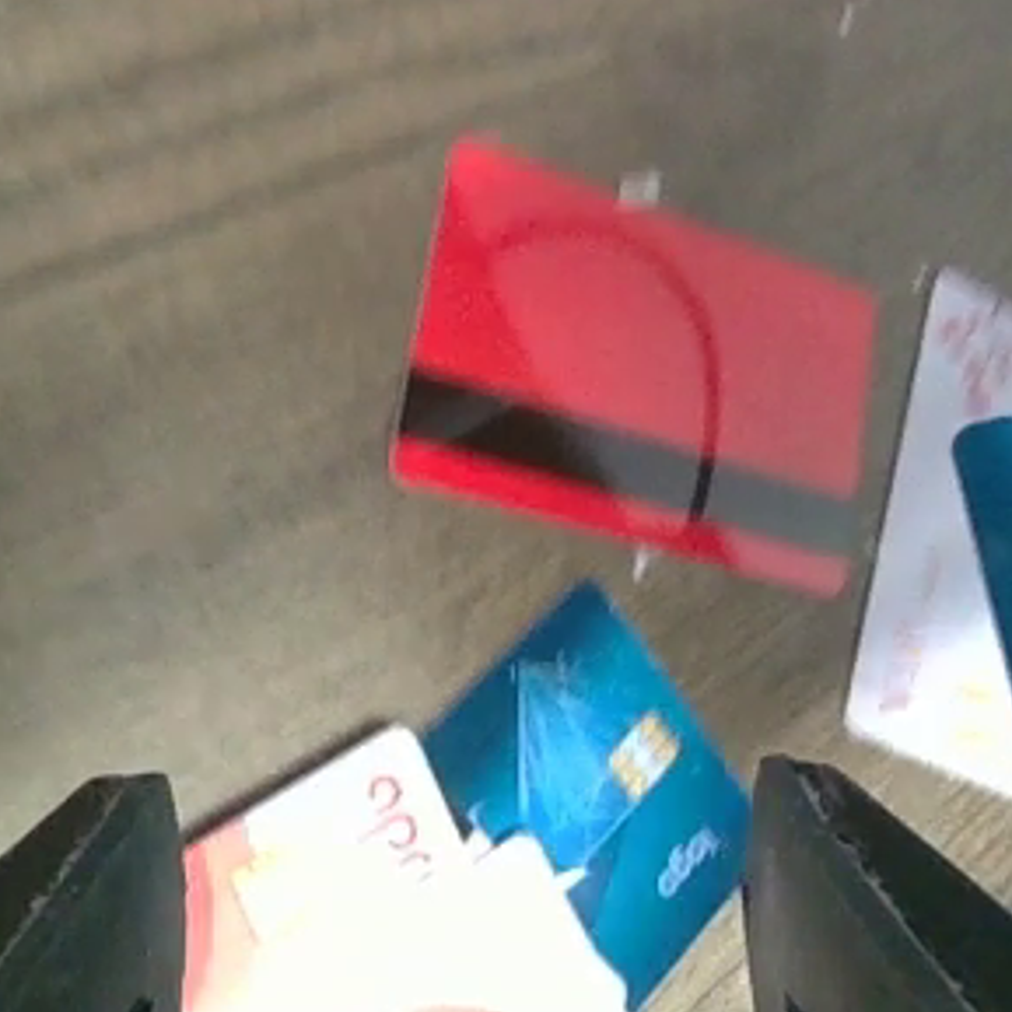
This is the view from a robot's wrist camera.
Prompt: If this photo were rotated 90 degrees counterclockwise, would the white VIP card at (929, 691) be below or above the blue card at (572, 744)?
a) below b) above
Response: b

Prompt: If you subtract the horizontal image position of the white VIP card at (929, 691) from that of the red card at (642, 376), measured from the left edge, is the result positive?
a) no b) yes
Response: a

Prompt: A graduated filter darkens the photo progressively toward its bottom edge. Which of the white VIP card at (929, 691) or the red card at (642, 376) gets darkened more?
a) the red card b) the white VIP card
Response: b

